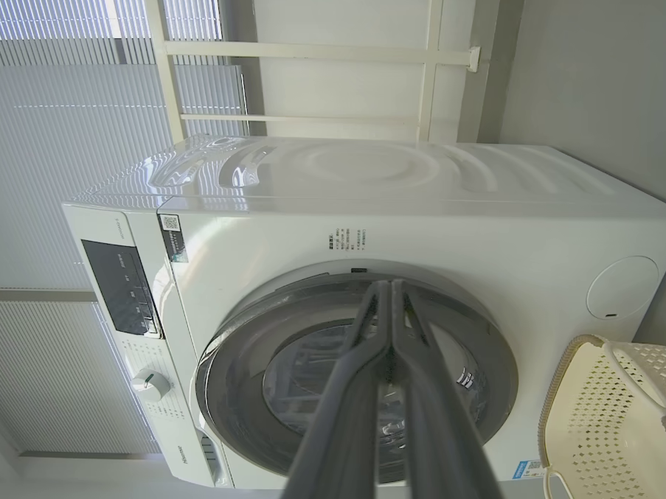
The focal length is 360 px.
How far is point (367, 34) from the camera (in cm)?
102.2
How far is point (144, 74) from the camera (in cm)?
101.7
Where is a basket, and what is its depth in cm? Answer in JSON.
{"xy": [650, 433], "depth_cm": 52.1}
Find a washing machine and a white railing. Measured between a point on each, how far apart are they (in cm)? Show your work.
Washing machine: pixel (243, 232), depth ~ 42.7 cm
White railing: pixel (430, 57), depth ~ 99.4 cm
Difference in the image plane ~ 57.4 cm
Depth difference = 99.4 - 42.7 = 56.7 cm
Total distance = sqrt(difference in the image plane**2 + depth difference**2) = sqrt(57.4**2 + 56.7**2) = 80.7 cm
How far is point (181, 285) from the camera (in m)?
0.458
